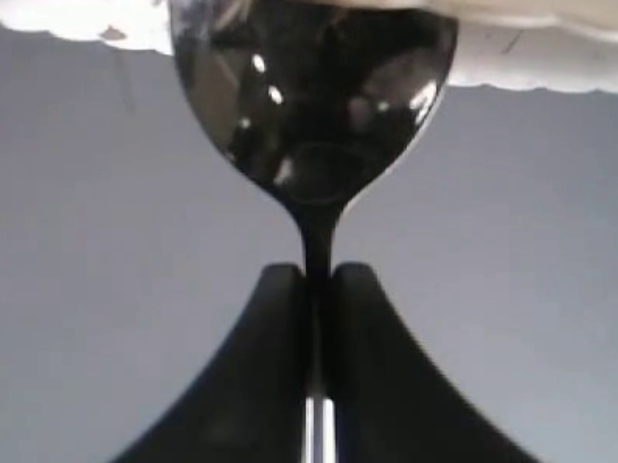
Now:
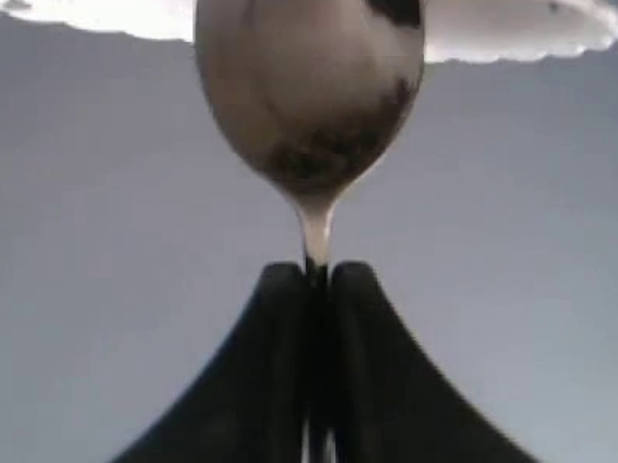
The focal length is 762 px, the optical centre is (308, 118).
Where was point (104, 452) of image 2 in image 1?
out of view
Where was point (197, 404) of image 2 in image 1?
on the gripper
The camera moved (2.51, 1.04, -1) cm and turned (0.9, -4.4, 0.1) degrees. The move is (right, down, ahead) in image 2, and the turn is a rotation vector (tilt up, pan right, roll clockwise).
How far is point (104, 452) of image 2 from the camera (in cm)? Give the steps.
Same point in image 1: out of view, so can't triangulate
Estimated depth ≈ 62.6 cm
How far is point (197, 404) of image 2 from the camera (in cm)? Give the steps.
Same point in image 1: it moves with the camera, so can't triangulate
Estimated depth ≈ 7.8 cm
